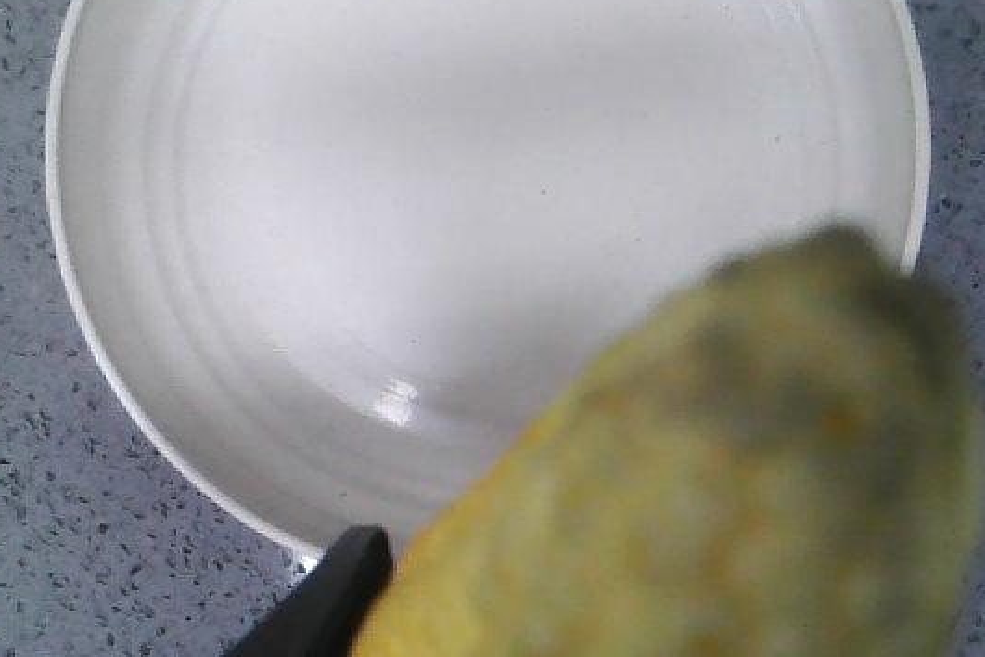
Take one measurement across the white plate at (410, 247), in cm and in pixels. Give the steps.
Physical span: about 18.9 cm
Edges: (58, 247), (915, 247)
Apparent span = 915 - 58 = 857 px
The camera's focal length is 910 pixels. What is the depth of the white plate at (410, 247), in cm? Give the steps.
Depth = focal length * physical span / apparent span = 910 * 18.9 / 857 = 20.1 cm
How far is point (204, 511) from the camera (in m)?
0.23
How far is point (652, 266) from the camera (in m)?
0.22
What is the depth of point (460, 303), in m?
0.22
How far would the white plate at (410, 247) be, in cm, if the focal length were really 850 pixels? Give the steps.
Depth = focal length * physical span / apparent span = 850 * 18.9 / 857 = 18.7 cm
